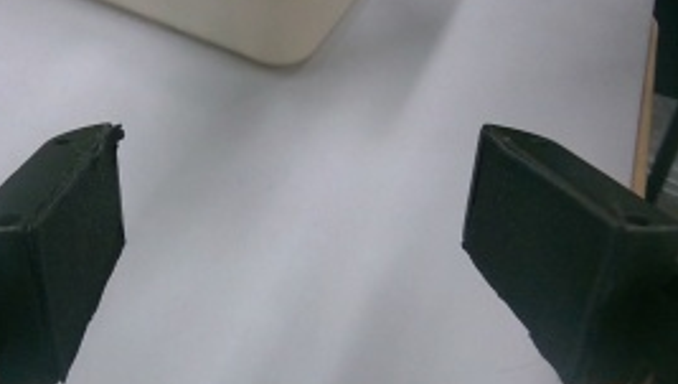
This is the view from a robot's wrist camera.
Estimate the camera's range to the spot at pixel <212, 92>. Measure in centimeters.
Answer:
26.4
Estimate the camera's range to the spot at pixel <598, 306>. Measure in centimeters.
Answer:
7.0
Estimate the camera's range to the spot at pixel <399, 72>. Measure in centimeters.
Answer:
29.6
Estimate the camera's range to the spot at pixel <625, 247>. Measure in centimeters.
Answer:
6.5
